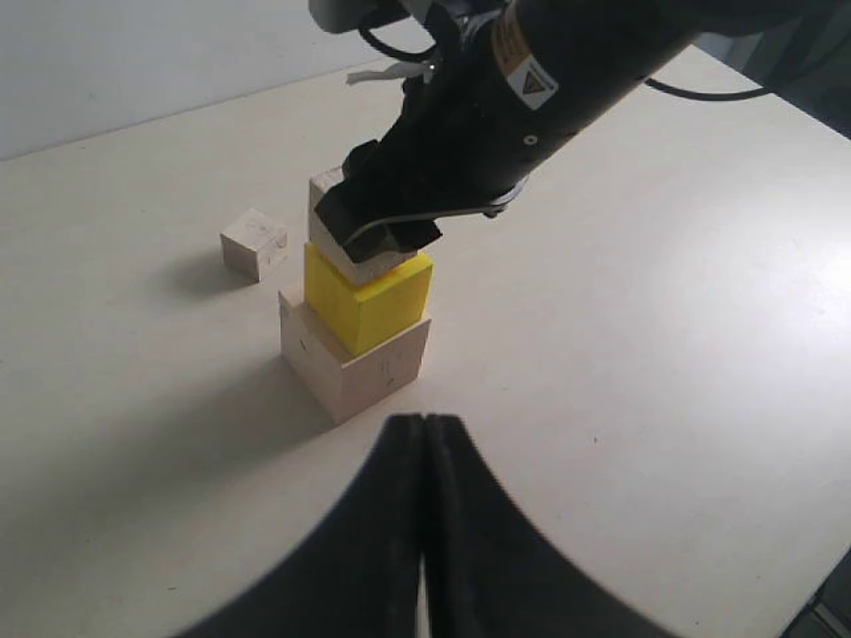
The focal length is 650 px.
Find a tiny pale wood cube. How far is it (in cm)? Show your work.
Position in the image: (254, 242)
Endpoints: (231, 269), (273, 221)
Span in the image = √((273 - 231)² + (269 - 221)²) = 64 px
True span ≈ 5.6 cm
Distance from the camera = focal length · true span / span in the image = 650 · 5.6 / 64 = 56.9 cm
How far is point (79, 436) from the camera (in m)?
0.459
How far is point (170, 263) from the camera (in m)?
0.572
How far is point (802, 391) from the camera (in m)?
0.566
